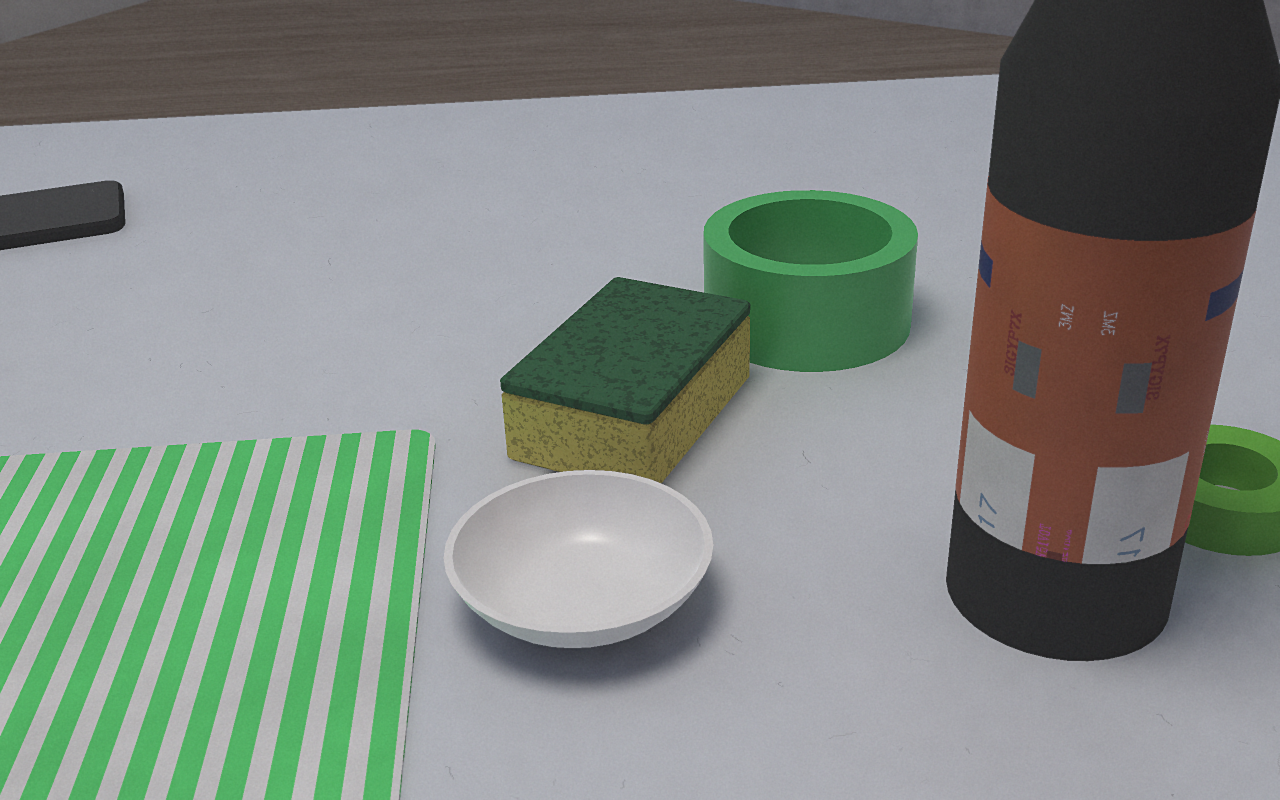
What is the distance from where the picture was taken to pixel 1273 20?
3263mm

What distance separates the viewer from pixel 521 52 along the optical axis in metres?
3.639

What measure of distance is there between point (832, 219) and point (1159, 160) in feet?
1.034

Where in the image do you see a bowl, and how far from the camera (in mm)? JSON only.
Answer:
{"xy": [578, 557], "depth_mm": 497}

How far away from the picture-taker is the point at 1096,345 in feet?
1.278

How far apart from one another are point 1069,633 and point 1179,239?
5.48 inches

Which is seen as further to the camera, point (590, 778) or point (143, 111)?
point (143, 111)

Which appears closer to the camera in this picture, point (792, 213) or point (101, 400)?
point (101, 400)

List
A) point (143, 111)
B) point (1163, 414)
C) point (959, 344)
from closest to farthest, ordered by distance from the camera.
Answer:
point (1163, 414)
point (959, 344)
point (143, 111)

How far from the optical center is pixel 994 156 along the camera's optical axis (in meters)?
0.398

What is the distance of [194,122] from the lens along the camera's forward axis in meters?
0.946

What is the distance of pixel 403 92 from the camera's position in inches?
132.81

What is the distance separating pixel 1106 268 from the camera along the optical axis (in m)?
0.378

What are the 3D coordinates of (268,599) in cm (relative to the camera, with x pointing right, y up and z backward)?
(-13.2, -7.1, -48.5)

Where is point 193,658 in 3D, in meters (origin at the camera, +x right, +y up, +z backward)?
(-0.150, -0.087, -0.459)

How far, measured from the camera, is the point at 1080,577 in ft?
1.412

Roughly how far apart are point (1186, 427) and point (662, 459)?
202mm

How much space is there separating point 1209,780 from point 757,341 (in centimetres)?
28.2
